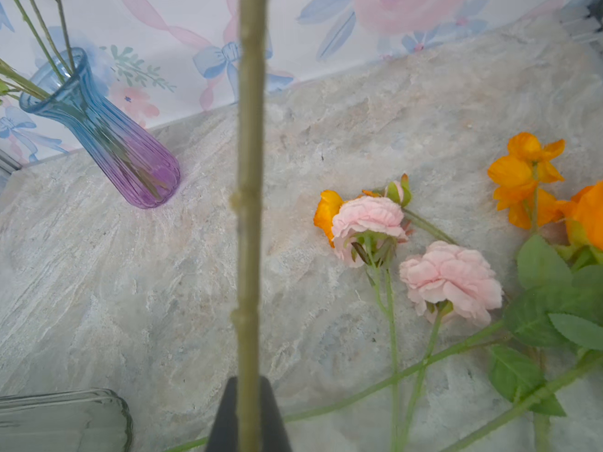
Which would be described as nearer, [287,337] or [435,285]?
[435,285]

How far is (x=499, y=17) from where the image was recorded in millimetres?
490

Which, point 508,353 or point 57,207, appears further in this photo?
point 57,207

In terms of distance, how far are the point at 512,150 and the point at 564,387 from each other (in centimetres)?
19.5

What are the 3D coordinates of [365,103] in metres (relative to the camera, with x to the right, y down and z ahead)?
(0.089, -0.170, 0.476)

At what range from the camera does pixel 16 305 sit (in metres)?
0.47

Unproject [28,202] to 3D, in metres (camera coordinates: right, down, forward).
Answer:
(-0.613, -0.049, 0.600)

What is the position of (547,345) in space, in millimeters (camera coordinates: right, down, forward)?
(181, 84, 273)

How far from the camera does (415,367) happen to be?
30.6 cm

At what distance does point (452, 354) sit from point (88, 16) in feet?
2.14

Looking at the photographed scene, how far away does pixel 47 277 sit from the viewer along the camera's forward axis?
478 mm

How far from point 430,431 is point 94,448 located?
357 mm

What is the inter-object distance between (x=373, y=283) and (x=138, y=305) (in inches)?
12.34

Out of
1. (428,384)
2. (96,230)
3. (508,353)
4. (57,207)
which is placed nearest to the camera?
(508,353)

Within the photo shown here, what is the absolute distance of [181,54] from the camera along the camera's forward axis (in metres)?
0.50

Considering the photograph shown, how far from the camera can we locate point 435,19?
0.49 m

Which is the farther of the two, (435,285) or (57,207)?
(57,207)

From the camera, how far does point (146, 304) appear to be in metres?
0.41

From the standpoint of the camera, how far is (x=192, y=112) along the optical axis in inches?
23.68

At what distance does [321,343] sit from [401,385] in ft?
0.26

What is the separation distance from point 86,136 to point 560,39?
618mm

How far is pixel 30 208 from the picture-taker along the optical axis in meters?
0.59

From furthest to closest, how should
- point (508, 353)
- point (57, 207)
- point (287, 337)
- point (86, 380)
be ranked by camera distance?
point (57, 207) > point (86, 380) > point (287, 337) > point (508, 353)
